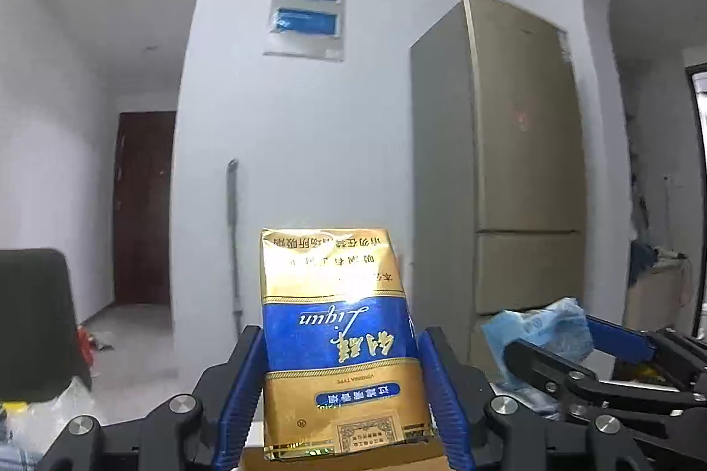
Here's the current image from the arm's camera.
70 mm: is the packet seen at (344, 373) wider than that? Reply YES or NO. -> NO
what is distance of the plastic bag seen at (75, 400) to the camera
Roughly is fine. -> The plastic bag seen at (75, 400) appears at a camera distance of 289 mm.
